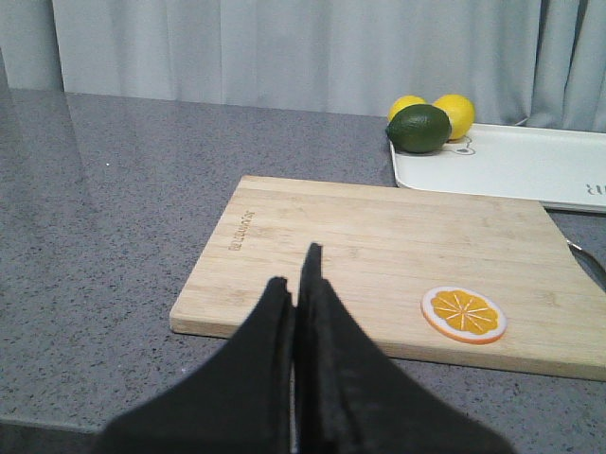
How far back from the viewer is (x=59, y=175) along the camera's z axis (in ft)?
1.812

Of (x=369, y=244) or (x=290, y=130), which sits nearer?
(x=369, y=244)

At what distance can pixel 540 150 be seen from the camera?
684 millimetres

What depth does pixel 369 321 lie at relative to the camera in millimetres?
330

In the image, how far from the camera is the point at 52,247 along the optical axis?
1.379 ft

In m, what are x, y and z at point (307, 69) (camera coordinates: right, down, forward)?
(0.006, -0.233, 0.792)

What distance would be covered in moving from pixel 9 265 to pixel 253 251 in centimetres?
20.5

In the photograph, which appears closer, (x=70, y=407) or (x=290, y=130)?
(x=70, y=407)

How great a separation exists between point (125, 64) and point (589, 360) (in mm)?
794

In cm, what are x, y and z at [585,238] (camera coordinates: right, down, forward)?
(28.6, 3.3, 47.5)

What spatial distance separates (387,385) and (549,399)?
0.283 m

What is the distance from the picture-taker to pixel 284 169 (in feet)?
1.949

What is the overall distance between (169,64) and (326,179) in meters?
0.410

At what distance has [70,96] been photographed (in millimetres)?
833

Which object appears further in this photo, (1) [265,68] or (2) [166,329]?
(1) [265,68]

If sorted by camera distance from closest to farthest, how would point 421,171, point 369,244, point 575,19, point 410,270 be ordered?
point 410,270
point 369,244
point 421,171
point 575,19

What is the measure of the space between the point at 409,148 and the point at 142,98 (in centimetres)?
49.6

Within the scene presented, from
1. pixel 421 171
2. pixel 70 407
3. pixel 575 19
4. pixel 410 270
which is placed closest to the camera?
pixel 70 407

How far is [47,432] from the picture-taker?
0.875ft

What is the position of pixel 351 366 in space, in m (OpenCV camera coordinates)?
(0.008, 0.027, 0.078)

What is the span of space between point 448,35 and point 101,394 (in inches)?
27.31

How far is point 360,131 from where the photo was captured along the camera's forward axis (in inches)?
29.15

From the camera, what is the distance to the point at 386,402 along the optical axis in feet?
0.221
